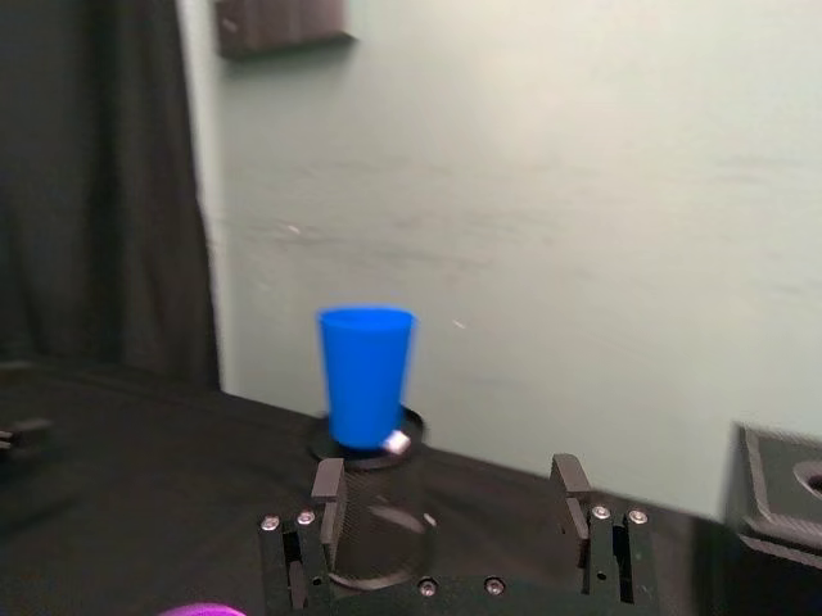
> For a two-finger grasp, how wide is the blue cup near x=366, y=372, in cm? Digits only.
4.9
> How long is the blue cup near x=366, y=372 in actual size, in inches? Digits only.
3.7
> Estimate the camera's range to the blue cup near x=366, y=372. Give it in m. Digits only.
0.293
